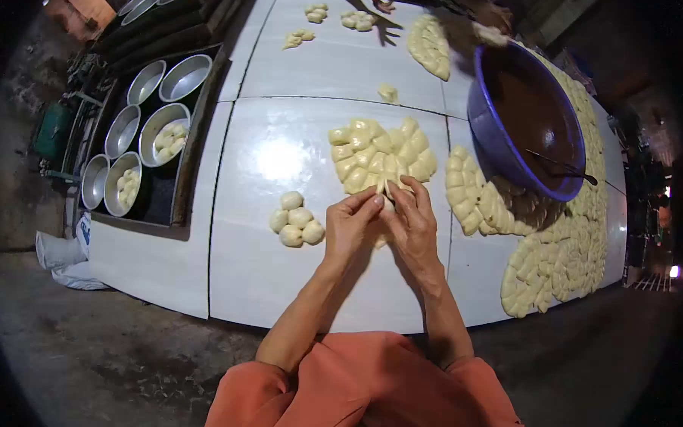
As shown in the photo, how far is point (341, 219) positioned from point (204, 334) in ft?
3.253

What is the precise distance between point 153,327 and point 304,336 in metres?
1.028

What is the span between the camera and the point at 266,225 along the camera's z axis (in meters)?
0.441

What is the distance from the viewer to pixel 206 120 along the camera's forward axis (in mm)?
438

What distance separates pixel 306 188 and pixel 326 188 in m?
0.039

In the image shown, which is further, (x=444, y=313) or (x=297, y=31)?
(x=297, y=31)

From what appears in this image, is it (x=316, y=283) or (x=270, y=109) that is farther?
(x=270, y=109)

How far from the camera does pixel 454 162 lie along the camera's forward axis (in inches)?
17.98

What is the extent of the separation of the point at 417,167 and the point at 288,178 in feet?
0.853

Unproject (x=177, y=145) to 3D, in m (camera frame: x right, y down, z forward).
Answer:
(-0.364, -0.153, 0.408)

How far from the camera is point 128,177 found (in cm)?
39.1

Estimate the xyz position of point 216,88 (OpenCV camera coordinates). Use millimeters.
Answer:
(-302, -307, 446)

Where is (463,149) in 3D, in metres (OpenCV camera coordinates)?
(0.279, -0.145, 0.466)

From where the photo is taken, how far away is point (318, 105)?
0.473 meters

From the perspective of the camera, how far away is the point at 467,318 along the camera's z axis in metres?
0.451

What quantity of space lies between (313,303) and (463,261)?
334mm

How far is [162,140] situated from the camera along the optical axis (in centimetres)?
40.4

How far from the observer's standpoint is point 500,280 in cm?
45.8

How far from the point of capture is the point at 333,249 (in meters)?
0.333

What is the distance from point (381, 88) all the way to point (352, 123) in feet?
0.410
